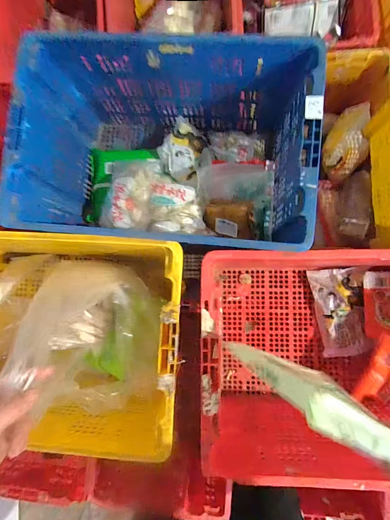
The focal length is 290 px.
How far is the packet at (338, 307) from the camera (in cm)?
74.6
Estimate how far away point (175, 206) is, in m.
0.685
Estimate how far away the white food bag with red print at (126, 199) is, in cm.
71.5
